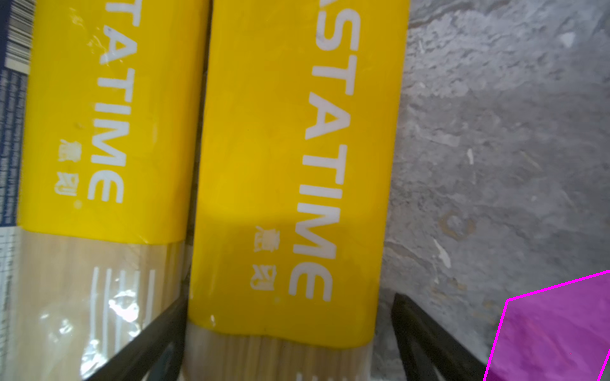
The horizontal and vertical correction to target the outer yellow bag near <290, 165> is 0.1 cm right and 5.9 cm up.
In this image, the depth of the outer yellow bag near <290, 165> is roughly 7.7 cm.
